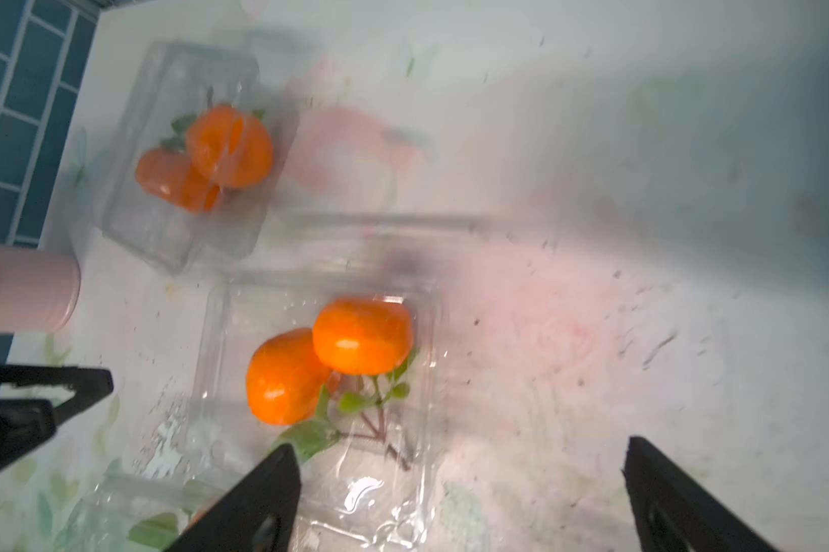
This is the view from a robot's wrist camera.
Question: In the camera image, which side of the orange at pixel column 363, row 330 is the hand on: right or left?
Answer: Right

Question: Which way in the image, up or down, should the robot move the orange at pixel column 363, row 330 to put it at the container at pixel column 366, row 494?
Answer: Down

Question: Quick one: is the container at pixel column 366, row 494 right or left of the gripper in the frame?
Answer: Left

